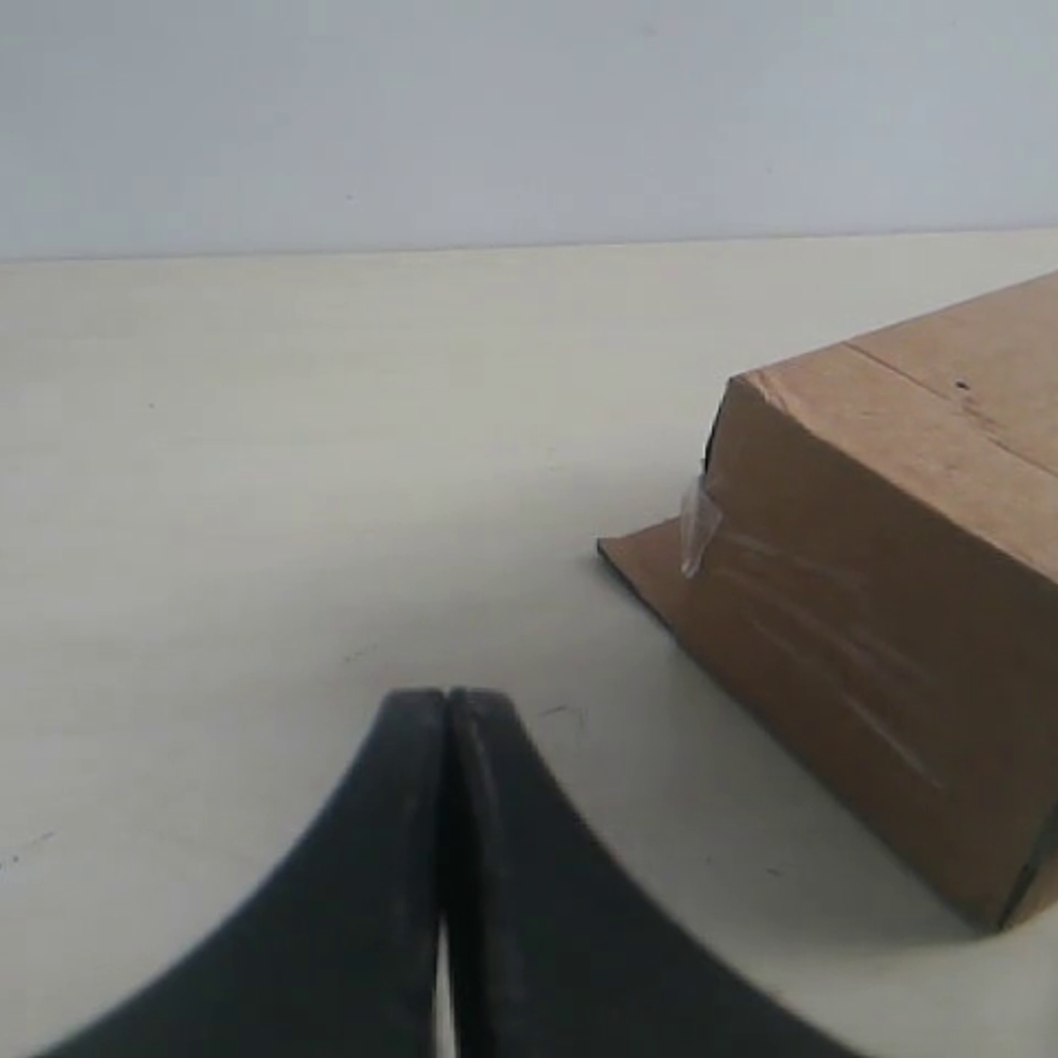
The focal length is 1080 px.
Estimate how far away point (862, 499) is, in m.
0.280
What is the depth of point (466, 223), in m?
0.633
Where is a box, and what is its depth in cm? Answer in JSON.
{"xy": [935, 574], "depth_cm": 26.6}
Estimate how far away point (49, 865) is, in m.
0.298
